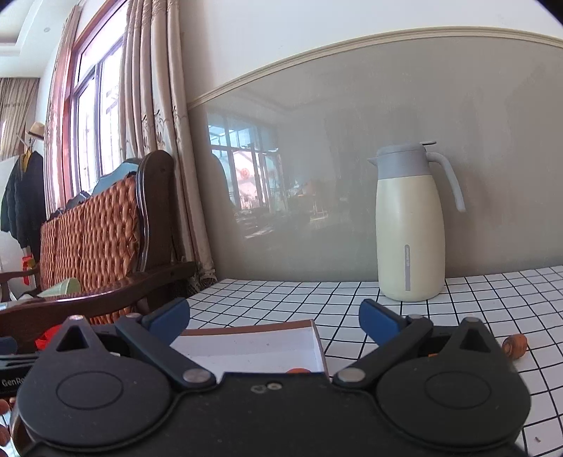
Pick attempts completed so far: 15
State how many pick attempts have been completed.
15 pick attempts
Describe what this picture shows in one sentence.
A cream jug with a grey lid and handle stands on a white tiled surface behind two black gripper fingers, with a brown tufted seat back, tall windows and curtains to the left.
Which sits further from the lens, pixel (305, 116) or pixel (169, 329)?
Ranking pixel (169, 329) and pixel (305, 116) by depth, the farther comes out as pixel (305, 116).
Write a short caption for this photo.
Cream jug beyond a black gripper
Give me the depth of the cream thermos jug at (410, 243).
The camera is separated from the cream thermos jug at (410, 243) by 38.5 cm.
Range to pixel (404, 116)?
Pixel (404, 116) sits 46.7 cm from the camera.
